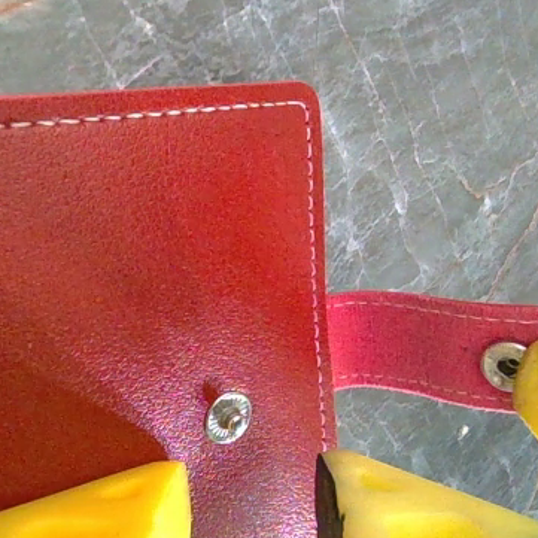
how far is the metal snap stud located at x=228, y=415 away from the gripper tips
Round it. Estimated at 1 cm.
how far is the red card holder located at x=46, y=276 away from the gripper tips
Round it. Estimated at 5 cm.
